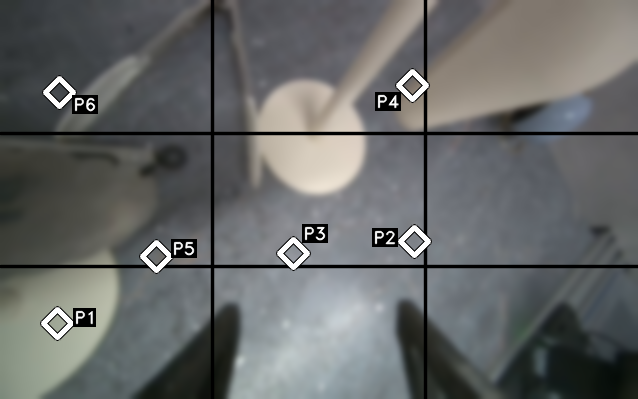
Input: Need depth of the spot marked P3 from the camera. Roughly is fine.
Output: Around 244 millimeters.
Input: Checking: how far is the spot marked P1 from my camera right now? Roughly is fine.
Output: Around 174 millimeters.
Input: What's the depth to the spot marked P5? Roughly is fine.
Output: Around 204 millimeters.
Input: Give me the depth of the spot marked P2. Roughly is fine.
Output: Around 297 millimeters.
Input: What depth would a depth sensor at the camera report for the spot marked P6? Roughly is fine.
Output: Around 204 millimeters.
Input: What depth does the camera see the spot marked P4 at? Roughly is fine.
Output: Around 111 millimeters.
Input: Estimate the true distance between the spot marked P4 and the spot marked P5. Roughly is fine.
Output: Around 241 millimeters.
